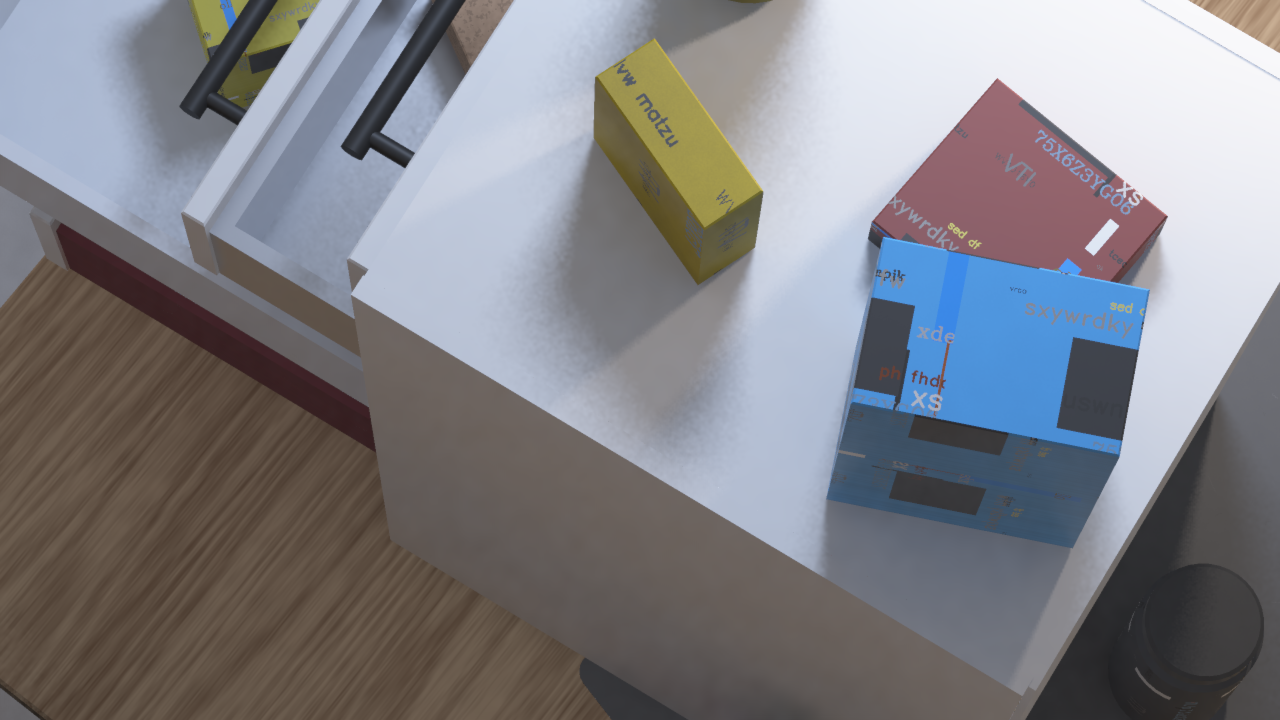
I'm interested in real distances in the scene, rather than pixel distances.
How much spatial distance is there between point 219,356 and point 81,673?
192mm

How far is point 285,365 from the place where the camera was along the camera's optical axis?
91.87 inches

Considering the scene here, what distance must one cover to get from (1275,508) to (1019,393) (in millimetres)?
705

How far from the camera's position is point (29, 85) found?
233.2cm

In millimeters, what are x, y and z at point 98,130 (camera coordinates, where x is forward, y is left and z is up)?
(2328, 254, 108)

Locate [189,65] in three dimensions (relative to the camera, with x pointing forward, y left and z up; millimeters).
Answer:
(2336, 212, 139)

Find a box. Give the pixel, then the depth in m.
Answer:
(1021, 196), 1.996 m

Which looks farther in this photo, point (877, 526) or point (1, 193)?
point (1, 193)

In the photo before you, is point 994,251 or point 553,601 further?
point 553,601

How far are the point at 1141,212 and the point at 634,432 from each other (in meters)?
0.223

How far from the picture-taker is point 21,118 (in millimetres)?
2328

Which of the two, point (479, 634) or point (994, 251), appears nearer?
point (994, 251)

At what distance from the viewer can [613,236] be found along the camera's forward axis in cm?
201.8

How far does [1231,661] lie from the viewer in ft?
7.682

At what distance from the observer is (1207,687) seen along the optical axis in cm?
235.7

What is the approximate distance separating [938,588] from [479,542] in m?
0.421

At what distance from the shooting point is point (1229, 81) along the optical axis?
2038mm

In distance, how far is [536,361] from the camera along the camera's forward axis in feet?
6.580
